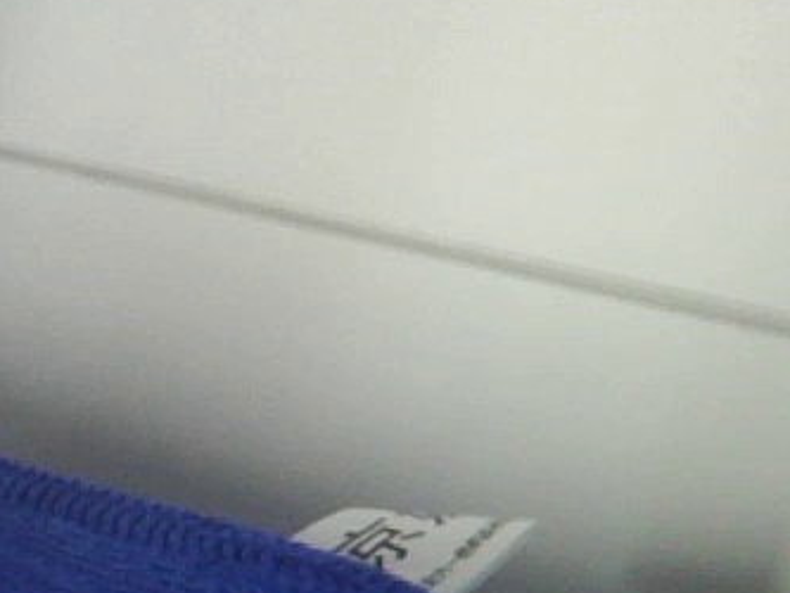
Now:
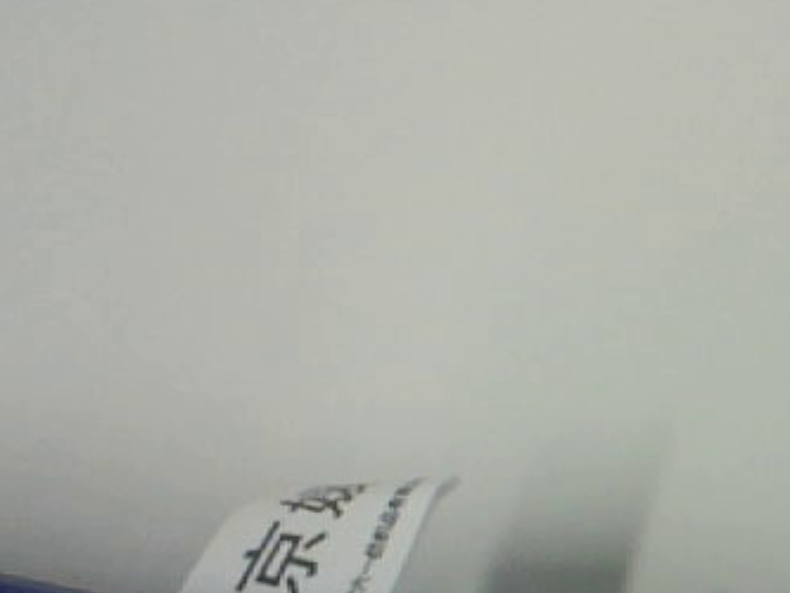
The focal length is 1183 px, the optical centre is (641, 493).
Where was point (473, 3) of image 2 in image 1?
out of view
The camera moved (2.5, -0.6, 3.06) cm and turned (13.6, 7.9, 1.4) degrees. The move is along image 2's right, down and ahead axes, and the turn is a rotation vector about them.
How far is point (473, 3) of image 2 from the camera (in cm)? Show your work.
In image 1: out of view, so can't triangulate
Depth ~ 24.2 cm
